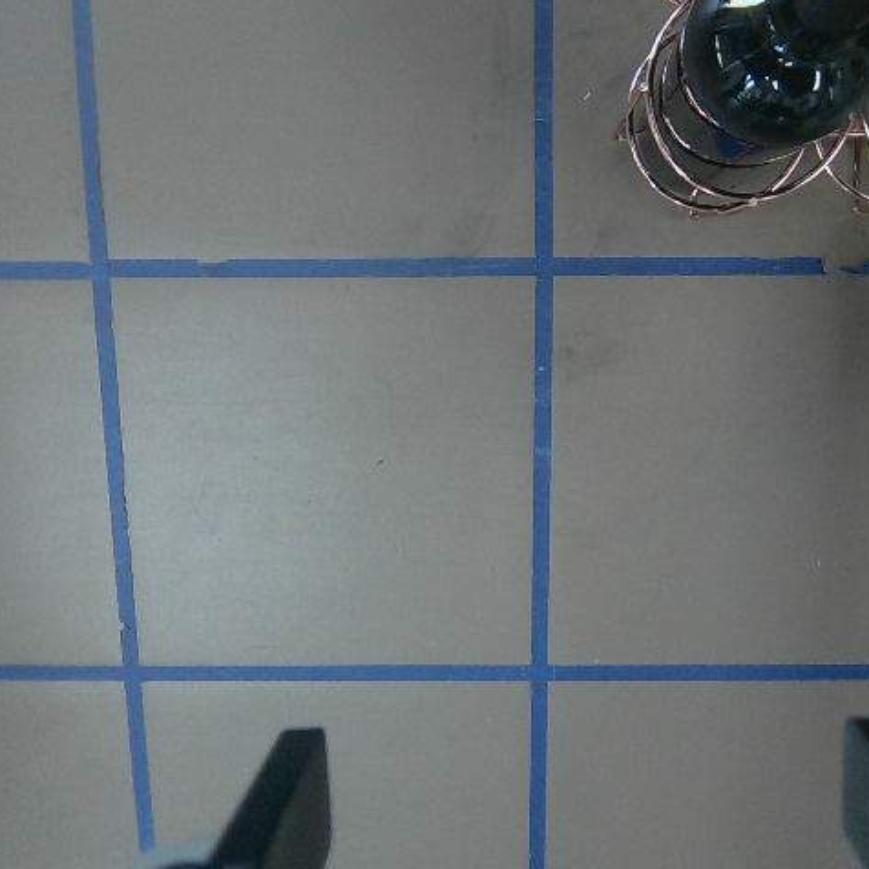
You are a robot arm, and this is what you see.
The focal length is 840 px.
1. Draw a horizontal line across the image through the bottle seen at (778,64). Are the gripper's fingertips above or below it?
below
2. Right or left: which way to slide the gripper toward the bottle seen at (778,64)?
right
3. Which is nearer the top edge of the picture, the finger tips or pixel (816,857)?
the finger tips
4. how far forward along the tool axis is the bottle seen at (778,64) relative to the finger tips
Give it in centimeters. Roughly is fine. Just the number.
13
